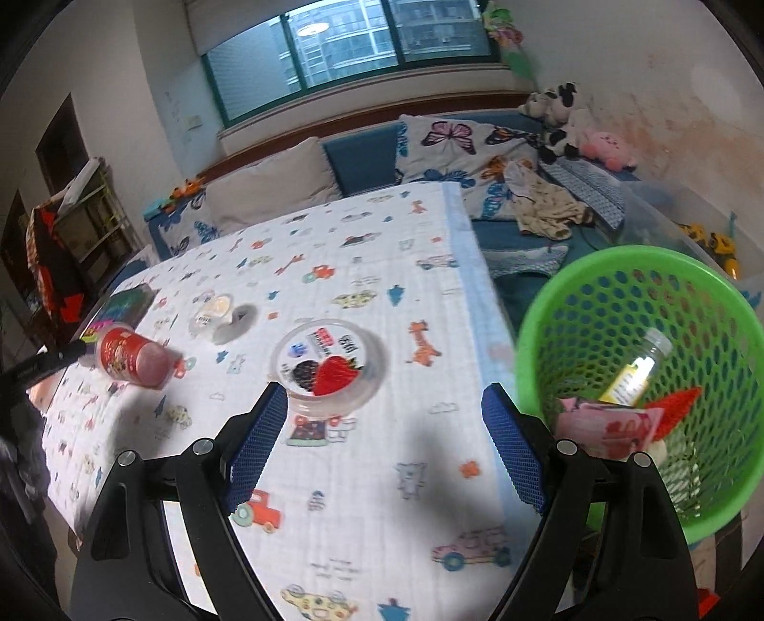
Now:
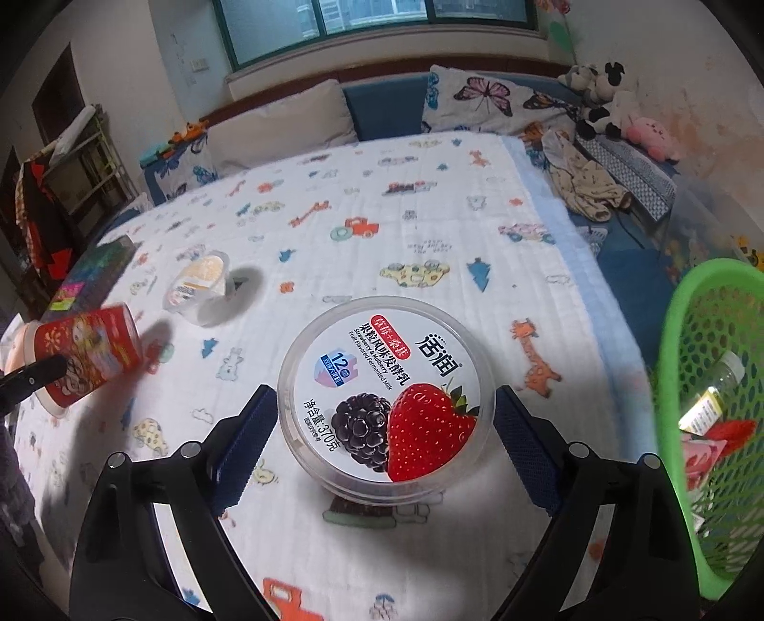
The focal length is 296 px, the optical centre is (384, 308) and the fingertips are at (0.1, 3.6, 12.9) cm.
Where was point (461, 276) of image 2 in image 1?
[382, 298]
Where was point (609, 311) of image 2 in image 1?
[488, 308]
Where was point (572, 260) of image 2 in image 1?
[467, 276]
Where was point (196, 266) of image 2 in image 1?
[210, 304]
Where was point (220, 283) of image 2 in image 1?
[228, 314]
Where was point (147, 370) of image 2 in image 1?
[175, 376]
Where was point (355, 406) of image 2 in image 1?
[303, 365]
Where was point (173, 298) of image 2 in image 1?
[196, 324]
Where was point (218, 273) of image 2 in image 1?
[227, 307]
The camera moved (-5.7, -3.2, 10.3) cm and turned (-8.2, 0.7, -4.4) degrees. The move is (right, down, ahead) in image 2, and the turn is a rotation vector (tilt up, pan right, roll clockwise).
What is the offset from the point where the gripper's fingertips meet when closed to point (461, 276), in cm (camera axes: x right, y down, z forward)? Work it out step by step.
Same point in image 1: (382, 298)
Lens distortion: small
Corrected for the turn = (382, 298) rotated by (8.2, -0.7, 4.4) degrees = (381, 255)
Disparity in x = 381 - 461 = -80 px
Pixels from centre = 381 - 384 = -3 px
Depth = (focal length · move right - pixels from centre · move ahead) / disparity = (296 · (-5.7) - (-3) · 10.3) / (-80) = (-1687.2 - (-30.9)) / (-80) = -1656.3 / (-80) = 20.7 cm
Right of the camera ≈ 5.6 cm
Down from the camera ≈ -2.3 cm
Offset = (right, down, depth) - fingertips = (5.6, -2.3, 20.7) - (0.1, 3.6, 12.9) = (5.5, -5.9, 7.8) cm
Would the fingertips close on that exact spot? no
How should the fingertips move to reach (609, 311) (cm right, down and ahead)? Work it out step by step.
Same point in image 1: (488, 308)
Lens distortion: too large to triangulate
Depth by eye ≈ 15.6 cm
Right of the camera ≈ 15.2 cm
Down from the camera ≈ 0.2 cm
Offset = (right, down, depth) - fingertips = (15.2, 0.2, 15.6) - (0.1, 3.6, 12.9) = (15.1, -3.4, 2.7) cm
Would the fingertips close on that exact spot? no
